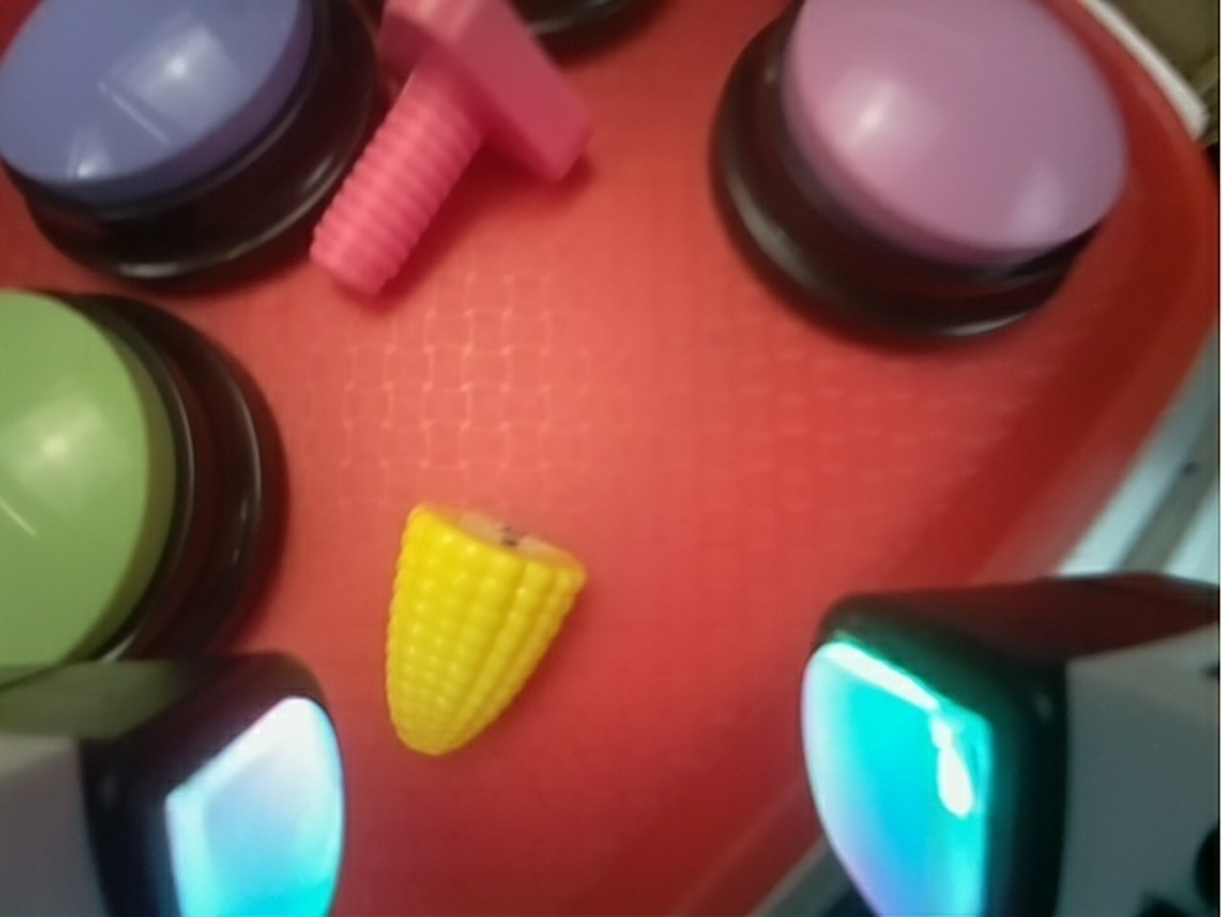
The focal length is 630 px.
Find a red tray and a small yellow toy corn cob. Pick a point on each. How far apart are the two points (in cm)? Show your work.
Red tray: pixel (579, 371), depth ≈ 13.5 cm
Small yellow toy corn cob: pixel (485, 593), depth ≈ 10.1 cm
Difference across the image ≈ 4.3 cm
Depth difference = 13.5 - 10.1 = 3.4 cm
Straight-line distance = √(difference across the image² + depth difference²) = √(4.3² + 3.4²) = 5.5 cm
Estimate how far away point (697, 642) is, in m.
0.13
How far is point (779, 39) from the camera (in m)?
0.12
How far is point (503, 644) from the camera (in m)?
0.10
